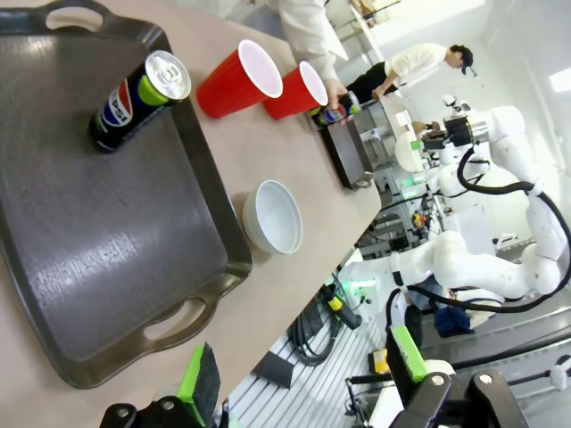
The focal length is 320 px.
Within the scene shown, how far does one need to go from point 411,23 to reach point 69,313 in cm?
419.1

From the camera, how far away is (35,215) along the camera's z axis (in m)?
0.231

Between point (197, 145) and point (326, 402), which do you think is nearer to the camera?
point (197, 145)

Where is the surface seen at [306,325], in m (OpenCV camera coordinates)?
(0.069, 0.259, 0.776)

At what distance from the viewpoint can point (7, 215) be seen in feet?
0.680

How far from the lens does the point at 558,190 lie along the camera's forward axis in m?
3.061

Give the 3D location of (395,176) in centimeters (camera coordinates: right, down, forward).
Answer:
(88.1, -33.2, 231.9)

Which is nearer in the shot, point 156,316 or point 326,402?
point 156,316

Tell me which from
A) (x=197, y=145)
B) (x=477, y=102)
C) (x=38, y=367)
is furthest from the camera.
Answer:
(x=477, y=102)

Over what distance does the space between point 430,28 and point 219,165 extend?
403.9 cm

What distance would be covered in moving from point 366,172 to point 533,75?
3979mm

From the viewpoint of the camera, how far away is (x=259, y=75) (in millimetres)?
410

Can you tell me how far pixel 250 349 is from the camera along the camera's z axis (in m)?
0.424

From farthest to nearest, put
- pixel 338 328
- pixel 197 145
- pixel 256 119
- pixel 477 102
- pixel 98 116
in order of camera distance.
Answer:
pixel 477 102 > pixel 338 328 > pixel 256 119 > pixel 197 145 > pixel 98 116

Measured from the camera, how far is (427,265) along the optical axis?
94.9 centimetres

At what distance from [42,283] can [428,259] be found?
3.268 feet

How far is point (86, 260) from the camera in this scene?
267mm

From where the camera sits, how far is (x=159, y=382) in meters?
0.292

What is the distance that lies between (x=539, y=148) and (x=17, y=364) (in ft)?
16.195

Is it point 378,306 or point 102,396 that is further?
point 378,306

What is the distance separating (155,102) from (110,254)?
0.501 ft

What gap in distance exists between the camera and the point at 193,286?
1.215ft

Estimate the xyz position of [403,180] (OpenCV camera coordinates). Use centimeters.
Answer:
(97.8, -31.7, 239.5)
